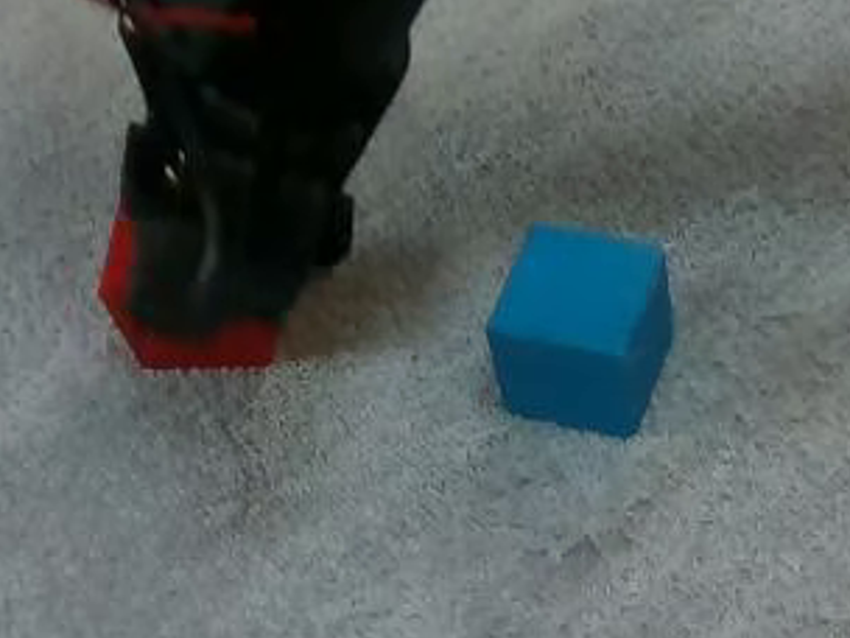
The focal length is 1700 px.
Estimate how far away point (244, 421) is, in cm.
48.9
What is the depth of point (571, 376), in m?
0.454
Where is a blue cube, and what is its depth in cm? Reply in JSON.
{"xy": [585, 323], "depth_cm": 44.4}
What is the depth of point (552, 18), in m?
0.575
